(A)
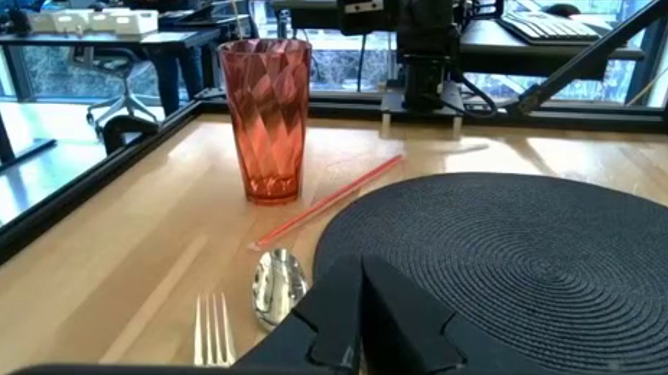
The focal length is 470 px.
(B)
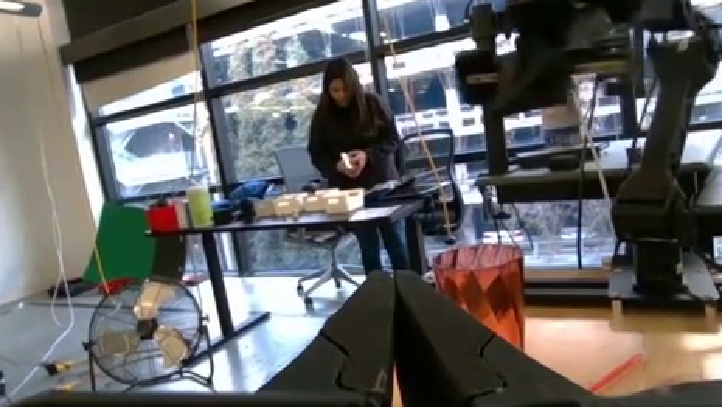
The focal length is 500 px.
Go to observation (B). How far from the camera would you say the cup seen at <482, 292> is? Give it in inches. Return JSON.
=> {"result_in": 19.5}
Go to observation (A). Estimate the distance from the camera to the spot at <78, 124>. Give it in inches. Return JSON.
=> {"result_in": 138.0}
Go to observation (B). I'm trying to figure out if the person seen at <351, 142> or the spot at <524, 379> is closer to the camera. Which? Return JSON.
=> {"result": "spot at <524, 379>"}
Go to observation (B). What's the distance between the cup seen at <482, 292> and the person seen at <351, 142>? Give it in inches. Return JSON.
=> {"result_in": 100.5}
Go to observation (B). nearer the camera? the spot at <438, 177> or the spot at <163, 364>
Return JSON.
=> {"result": "spot at <163, 364>"}
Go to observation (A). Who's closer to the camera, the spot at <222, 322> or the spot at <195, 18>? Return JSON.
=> {"result": "spot at <222, 322>"}
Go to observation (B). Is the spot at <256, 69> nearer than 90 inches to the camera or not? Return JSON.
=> {"result": false}
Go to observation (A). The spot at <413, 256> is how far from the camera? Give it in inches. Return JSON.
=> {"result_in": 16.4}
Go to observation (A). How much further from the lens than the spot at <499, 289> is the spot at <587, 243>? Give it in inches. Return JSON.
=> {"result_in": 2.7}
